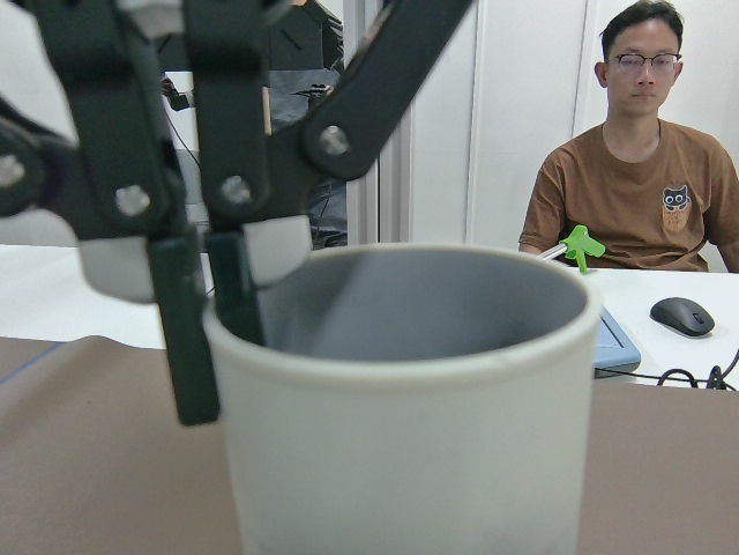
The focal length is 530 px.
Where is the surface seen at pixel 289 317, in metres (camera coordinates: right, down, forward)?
(-0.023, 0.012, 0.149)

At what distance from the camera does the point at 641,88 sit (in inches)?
50.46

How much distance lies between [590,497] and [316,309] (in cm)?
33.9

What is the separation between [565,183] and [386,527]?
1.464 meters

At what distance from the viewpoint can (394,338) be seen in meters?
0.162

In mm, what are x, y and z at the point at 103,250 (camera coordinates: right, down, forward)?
(-56, -5, 111)

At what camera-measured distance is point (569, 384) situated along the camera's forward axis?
0.322ft

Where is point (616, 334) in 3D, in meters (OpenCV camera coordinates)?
(0.372, 0.089, 0.809)

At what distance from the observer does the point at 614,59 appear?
51.53 inches

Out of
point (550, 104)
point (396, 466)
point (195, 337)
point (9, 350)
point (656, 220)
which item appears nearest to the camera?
point (396, 466)

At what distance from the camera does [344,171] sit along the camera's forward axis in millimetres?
113

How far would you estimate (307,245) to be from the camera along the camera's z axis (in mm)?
120

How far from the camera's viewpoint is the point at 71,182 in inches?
4.20

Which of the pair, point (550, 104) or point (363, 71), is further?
point (550, 104)

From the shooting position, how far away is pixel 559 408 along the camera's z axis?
3.84 inches

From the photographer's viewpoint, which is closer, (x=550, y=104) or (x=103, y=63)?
(x=103, y=63)

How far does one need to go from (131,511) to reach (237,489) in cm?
34.0

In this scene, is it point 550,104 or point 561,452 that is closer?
point 561,452

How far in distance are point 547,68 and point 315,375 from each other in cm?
240.3

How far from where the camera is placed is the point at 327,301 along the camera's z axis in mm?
155

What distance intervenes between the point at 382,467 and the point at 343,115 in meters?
0.069

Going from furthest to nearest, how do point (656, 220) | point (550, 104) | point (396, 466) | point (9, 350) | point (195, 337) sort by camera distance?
1. point (550, 104)
2. point (656, 220)
3. point (9, 350)
4. point (195, 337)
5. point (396, 466)

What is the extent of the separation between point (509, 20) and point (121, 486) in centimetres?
224.3
